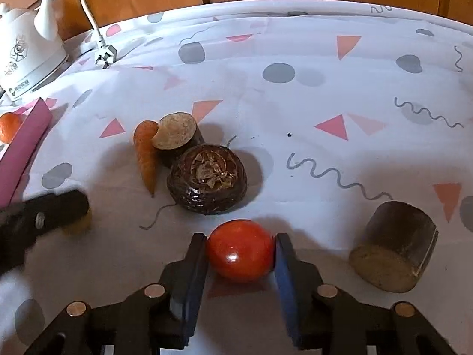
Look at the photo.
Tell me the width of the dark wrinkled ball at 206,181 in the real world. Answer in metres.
0.040 metres

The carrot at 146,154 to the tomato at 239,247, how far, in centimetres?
9.7 centimetres

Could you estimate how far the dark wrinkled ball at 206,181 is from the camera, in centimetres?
13.5 centimetres

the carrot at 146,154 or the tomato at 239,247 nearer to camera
The tomato

